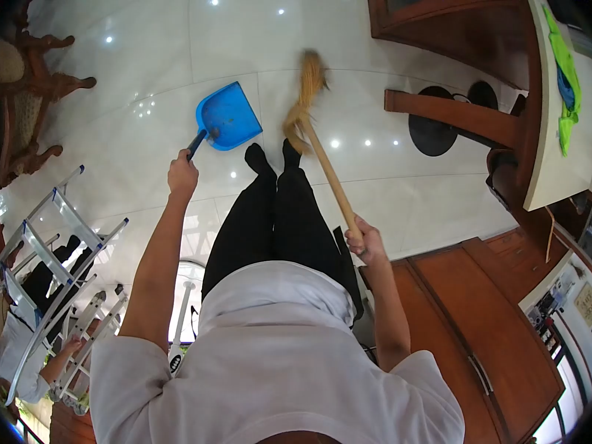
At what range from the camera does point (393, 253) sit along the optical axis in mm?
1525

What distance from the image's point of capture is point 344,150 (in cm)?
107.1

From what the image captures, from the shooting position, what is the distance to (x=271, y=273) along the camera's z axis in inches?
14.30

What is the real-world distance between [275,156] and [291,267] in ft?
2.65

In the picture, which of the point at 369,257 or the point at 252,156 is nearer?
the point at 369,257

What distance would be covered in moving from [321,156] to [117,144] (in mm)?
1719

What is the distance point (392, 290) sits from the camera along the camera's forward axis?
1.389ft

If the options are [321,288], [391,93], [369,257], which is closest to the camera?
[321,288]

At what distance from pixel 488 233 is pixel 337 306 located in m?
2.14

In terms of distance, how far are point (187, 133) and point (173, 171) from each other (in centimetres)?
66.9

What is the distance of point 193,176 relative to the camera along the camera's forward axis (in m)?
0.45

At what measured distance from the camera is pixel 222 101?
85.7 cm

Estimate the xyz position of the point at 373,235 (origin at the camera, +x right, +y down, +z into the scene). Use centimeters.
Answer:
(17.2, 2.9, 48.0)

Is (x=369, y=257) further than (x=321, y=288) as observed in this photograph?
Yes

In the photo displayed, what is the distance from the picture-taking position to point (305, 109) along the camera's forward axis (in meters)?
0.77

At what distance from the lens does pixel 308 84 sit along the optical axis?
774 millimetres

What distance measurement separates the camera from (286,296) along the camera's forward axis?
13.31 inches

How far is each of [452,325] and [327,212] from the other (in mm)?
1072

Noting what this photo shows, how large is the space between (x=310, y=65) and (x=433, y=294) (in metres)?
1.40

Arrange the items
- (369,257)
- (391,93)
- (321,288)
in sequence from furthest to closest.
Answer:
(391,93) > (369,257) > (321,288)

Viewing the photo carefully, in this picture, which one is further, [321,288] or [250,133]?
[250,133]

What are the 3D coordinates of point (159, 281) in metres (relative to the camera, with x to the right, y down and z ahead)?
(-0.197, 0.087, 0.277)

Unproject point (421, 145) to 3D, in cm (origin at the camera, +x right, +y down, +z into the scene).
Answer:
(67.9, -41.0, 104.0)
